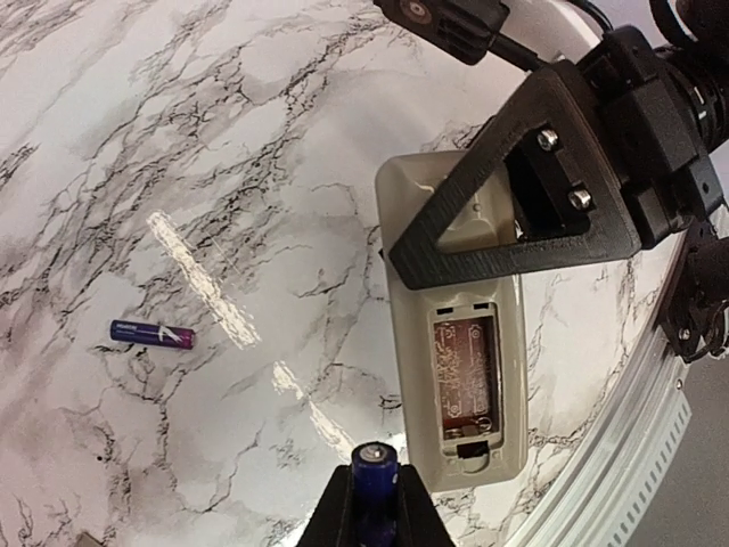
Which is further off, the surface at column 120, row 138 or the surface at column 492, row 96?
The surface at column 492, row 96

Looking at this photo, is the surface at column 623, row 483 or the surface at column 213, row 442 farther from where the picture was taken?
The surface at column 623, row 483

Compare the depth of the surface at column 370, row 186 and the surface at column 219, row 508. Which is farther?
The surface at column 370, row 186

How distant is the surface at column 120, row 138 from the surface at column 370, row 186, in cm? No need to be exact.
15 cm

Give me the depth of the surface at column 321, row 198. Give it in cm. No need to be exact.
21 cm

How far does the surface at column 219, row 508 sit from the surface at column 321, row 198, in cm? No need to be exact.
18 cm

